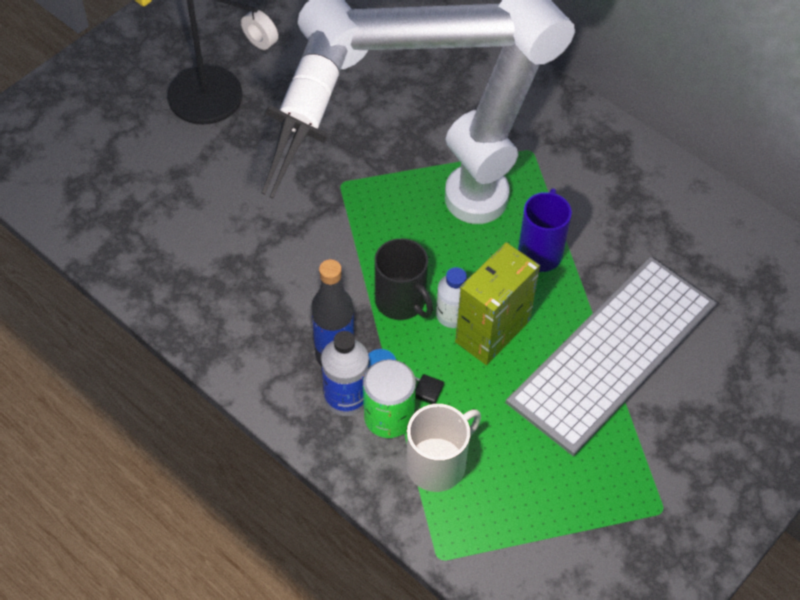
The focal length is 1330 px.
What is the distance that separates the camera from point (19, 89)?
2.321m

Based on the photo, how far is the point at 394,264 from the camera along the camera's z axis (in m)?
2.079

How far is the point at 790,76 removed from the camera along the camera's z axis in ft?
6.533

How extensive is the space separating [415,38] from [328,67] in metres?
0.134

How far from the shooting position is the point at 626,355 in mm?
2024

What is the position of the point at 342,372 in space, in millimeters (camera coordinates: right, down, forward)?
(-81, 102, 1881)

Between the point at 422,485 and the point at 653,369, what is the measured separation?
40.1 cm

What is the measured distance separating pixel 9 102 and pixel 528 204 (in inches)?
36.52

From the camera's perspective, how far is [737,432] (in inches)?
77.76

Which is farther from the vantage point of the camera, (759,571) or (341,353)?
(759,571)

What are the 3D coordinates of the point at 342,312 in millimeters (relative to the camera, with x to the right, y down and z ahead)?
(-82, 18, 1903)

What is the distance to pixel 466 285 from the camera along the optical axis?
6.309ft

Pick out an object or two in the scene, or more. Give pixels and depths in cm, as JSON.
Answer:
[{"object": "mug", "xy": [401, 267], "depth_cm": 208.8}, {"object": "box", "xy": [496, 303], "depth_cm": 190.7}]

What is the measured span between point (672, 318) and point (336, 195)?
0.582 metres

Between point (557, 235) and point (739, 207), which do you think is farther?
point (739, 207)

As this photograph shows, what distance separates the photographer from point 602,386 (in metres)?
1.994

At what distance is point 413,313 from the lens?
2067mm

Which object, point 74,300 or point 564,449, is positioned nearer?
point 564,449
